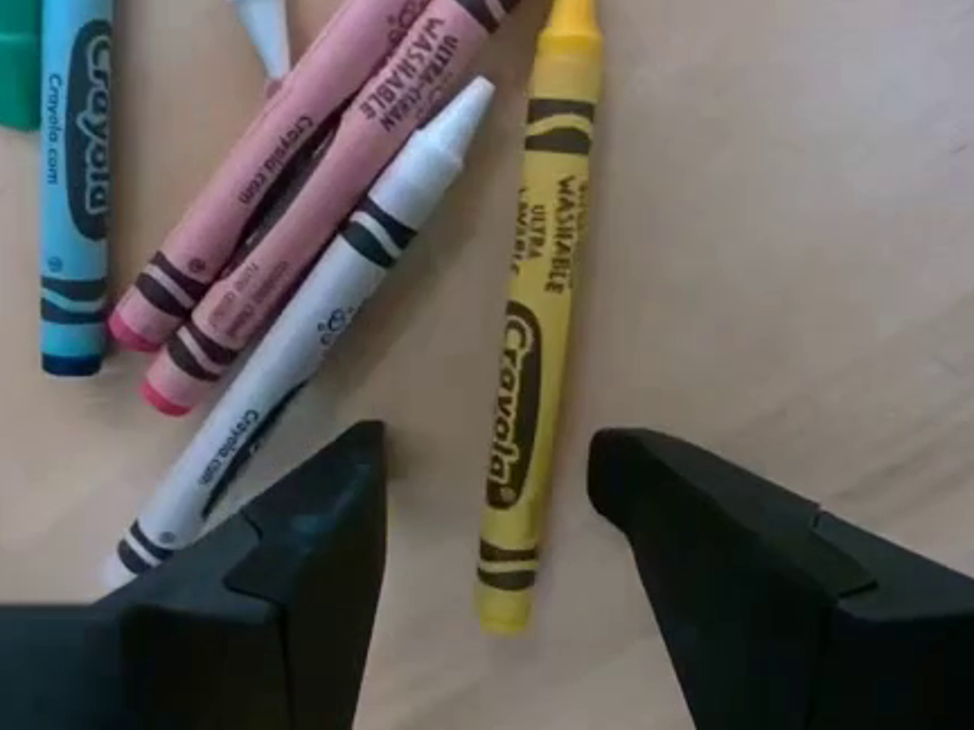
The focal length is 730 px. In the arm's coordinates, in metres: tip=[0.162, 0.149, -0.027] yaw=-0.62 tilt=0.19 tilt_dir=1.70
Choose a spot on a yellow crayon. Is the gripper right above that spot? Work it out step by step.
Yellow crayon: pixel (528, 305)
Going straight down, the gripper lands at: (516, 457)
Offset right in the image ≈ 0.001 m
Offset up in the image ≈ 0.026 m
Image right, in the arm's axes = (cos(yaw), sin(yaw)) = (cos(-0.62), sin(-0.62)) = (0.814, -0.581)
Image up, in the arm's axes = (-sin(yaw), cos(yaw)) = (0.581, 0.814)
Move = offset right · image right + offset up · image up = 0.001 · (0.814, -0.581) + 0.026 · (0.581, 0.814) = (0.016, 0.021) m
Goal = tip + move = (0.162, 0.149) + (0.016, 0.021) = (0.178, 0.170) m
Length of the move = √(0.016² + 0.021²) = 0.026 m
Lined up (within 0.02 m)? 0.026 ≥ 0.02, so no
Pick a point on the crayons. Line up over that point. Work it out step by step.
Crayons: pixel (397, 212)
Going straight down, the gripper lands at: (516, 457)
Offset right in the image ≈ -0.014 m
Offset up in the image ≈ 0.037 m
Image right, in the arm's axes = (cos(yaw), sin(yaw)) = (cos(-0.62), sin(-0.62)) = (0.814, -0.581)
Image up, in the arm's axes = (-sin(yaw), cos(yaw)) = (0.581, 0.814)
Move = offset right · image right + offset up · image up = -0.014 · (0.814, -0.581) + 0.037 · (0.581, 0.814) = (0.010, 0.038) m
Goal = tip + move = (0.162, 0.149) + (0.010, 0.038) = (0.172, 0.187) m
Length of the move = √(0.010² + 0.038²) = 0.039 m
Already lined up (within 0.02 m)? 0.039 ≥ 0.02, so no
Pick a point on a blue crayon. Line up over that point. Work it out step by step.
Blue crayon: pixel (75, 145)
Going straight down, the gripper lands at: (516, 457)
Offset right in the image ≈ -0.054 m
Offset up in the image ≈ 0.045 m
Image right, in the arm's axes = (cos(yaw), sin(yaw)) = (cos(-0.62), sin(-0.62)) = (0.814, -0.581)
Image up, in the arm's axes = (-sin(yaw), cos(yaw)) = (0.581, 0.814)
Move = offset right · image right + offset up · image up = -0.054 · (0.814, -0.581) + 0.045 · (0.581, 0.814) = (-0.018, 0.068) m
Goal = tip + move = (0.162, 0.149) + (-0.018, 0.068) = (0.144, 0.217) m
Length of the move = √((-0.018)² + 0.068²) = 0.070 m
Already lined up (within 0.02 m)? 0.070 ≥ 0.02, so no
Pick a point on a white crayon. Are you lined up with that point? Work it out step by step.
White crayon: pixel (307, 348)
Going straight down, the gripper lands at: (516, 457)
Offset right in the image ≈ -0.026 m
Offset up in the image ≈ 0.019 m
Image right, in the arm's axes = (cos(yaw), sin(yaw)) = (cos(-0.62), sin(-0.62)) = (0.814, -0.581)
Image up, in the arm's axes = (-sin(yaw), cos(yaw)) = (0.581, 0.814)
Move = offset right · image right + offset up · image up = -0.026 · (0.814, -0.581) + 0.019 · (0.581, 0.814) = (-0.010, 0.031) m
Goal = tip + move = (0.162, 0.149) + (-0.010, 0.031) = (0.152, 0.180) m
Length of the move = √((-0.010)² + 0.031²) = 0.033 m
Lined up (within 0.02 m)? 0.033 ≥ 0.02, so no
